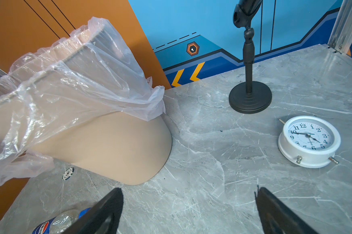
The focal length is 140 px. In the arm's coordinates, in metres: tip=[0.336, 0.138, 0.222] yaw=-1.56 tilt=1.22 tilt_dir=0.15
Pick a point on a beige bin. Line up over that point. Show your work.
Beige bin: pixel (117, 145)
Spot straight below the gripper: (228, 225)
Gap right in the picture ≈ -0.155 m
Gap up in the picture ≈ 0.101 m
Picture right, in the arm's axes = (cos(yaw), sin(yaw)) = (cos(-1.56), sin(-1.56)) = (0.011, -1.000)
Picture up, in the arm's axes = (-sin(yaw), cos(yaw)) = (1.000, 0.011)
Move = gap right * picture right + gap up * picture up = -0.155 * (0.011, -1.000) + 0.101 * (1.000, 0.011) = (0.099, 0.156) m
Target = tip + move = (0.336, 0.138) + (0.099, 0.156) = (0.435, 0.294) m
Distance to move = sqrt(0.099^2 + 0.156^2) = 0.185 m
Lined up already (within 0.02 m)? 0.185 >= 0.02, so no
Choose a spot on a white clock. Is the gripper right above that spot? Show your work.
White clock: pixel (310, 140)
Spot straight below the gripper: (228, 225)
Gap right in the picture ≈ 0.173 m
Gap up in the picture ≈ 0.109 m
Picture right, in the arm's axes = (cos(yaw), sin(yaw)) = (cos(-1.56), sin(-1.56)) = (0.011, -1.000)
Picture up, in the arm's axes = (-sin(yaw), cos(yaw)) = (1.000, 0.011)
Move = gap right * picture right + gap up * picture up = 0.173 * (0.011, -1.000) + 0.109 * (1.000, 0.011) = (0.111, -0.172) m
Target = tip + move = (0.336, 0.138) + (0.111, -0.172) = (0.447, -0.034) m
Distance to move = sqrt(0.111^2 + (-0.172)^2) = 0.205 m
Lined up (within 0.02 m)? 0.205 >= 0.02, so no
